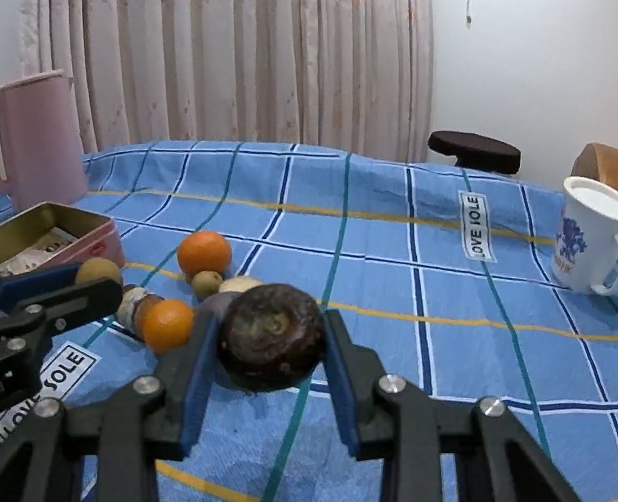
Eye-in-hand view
Can you tell me whether the spot at pixel [204, 17] or the spot at pixel [152, 222] is closer to the camera?
The spot at pixel [152, 222]
Measured from the camera, is the spot at pixel [295, 409] farther than the spot at pixel [365, 197]? Answer yes or no.
No
Tell me how far it is between the spot at pixel [394, 478] and the spot at pixel [288, 340]. No need to be exact.
6cm
How far are the spot at pixel [152, 222] and the spot at pixel [489, 107] from each other? No need to be exact.
248cm
Which is closest to the camera between the spot at pixel [489, 107] and the spot at pixel [394, 478]?
The spot at pixel [394, 478]
Camera-to-spot at pixel [288, 340] range? No need to be exact.
11cm
